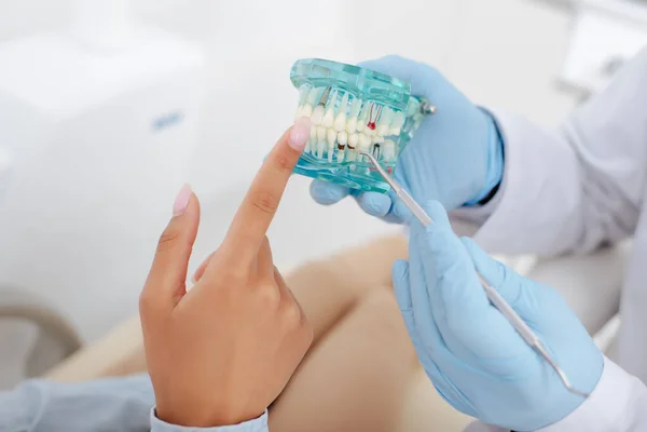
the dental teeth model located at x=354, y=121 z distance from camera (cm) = 48.0
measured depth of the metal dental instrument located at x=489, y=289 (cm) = 44.1
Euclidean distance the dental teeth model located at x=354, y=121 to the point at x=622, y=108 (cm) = 20.2
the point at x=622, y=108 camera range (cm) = 59.1
